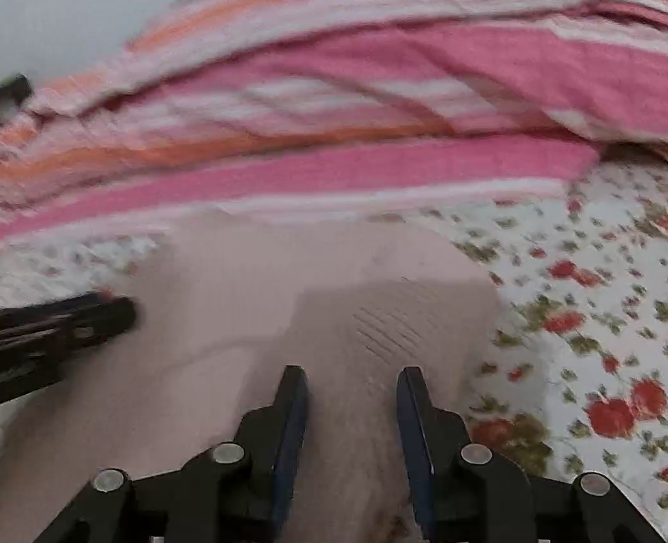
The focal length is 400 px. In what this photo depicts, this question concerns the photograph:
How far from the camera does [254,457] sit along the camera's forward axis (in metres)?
0.08

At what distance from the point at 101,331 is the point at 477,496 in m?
0.18

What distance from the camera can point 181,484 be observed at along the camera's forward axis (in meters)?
0.07

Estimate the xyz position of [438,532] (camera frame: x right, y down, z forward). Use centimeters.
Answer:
(2.0, 5.2, 6.4)

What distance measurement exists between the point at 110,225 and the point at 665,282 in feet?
1.74

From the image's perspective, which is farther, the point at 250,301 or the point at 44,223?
the point at 44,223

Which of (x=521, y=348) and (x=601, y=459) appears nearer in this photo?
(x=601, y=459)

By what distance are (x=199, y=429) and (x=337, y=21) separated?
12.63 inches

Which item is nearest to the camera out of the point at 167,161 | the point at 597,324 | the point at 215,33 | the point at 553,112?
the point at 597,324

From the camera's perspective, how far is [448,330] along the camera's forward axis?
15.0 cm

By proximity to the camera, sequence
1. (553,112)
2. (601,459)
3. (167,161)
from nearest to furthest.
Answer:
(601,459), (553,112), (167,161)

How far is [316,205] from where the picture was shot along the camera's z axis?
331mm

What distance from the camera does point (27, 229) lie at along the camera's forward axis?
52.4 cm

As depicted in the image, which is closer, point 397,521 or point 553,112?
point 397,521

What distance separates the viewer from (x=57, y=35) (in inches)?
28.25

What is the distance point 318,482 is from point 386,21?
1.070 ft

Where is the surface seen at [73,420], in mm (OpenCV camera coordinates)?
(-133, 74, 159)

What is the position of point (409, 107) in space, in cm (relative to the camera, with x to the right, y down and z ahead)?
(6.4, -14.1, 31.7)

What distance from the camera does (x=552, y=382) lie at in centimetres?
15.2

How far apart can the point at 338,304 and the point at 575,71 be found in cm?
26.1

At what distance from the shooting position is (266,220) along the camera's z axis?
1.112 ft

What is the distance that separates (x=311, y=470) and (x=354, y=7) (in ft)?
1.11

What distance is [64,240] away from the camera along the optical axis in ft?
1.46
